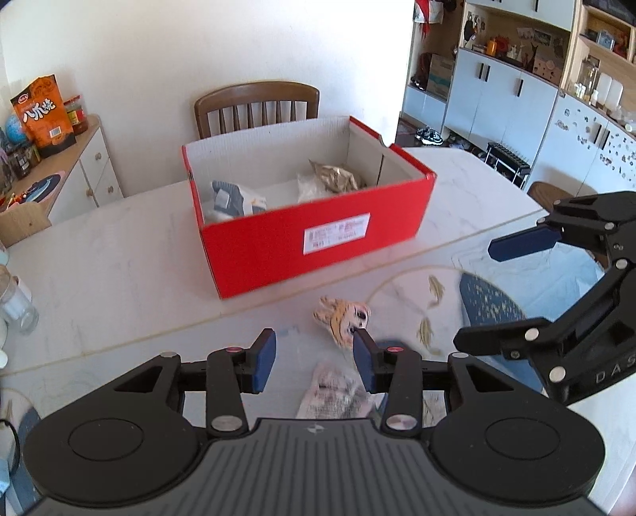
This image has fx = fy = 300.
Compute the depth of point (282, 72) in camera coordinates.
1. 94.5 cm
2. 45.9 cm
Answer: 1
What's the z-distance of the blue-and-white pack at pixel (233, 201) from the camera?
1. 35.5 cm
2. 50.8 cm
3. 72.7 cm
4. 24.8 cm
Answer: 1
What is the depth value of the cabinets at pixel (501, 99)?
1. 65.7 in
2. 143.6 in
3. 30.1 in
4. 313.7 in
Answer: 1
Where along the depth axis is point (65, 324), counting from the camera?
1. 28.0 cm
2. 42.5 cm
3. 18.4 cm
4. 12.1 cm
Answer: 1
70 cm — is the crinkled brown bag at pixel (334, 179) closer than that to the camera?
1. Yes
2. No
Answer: 1
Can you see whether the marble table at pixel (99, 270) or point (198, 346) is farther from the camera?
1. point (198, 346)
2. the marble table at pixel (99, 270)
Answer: 2
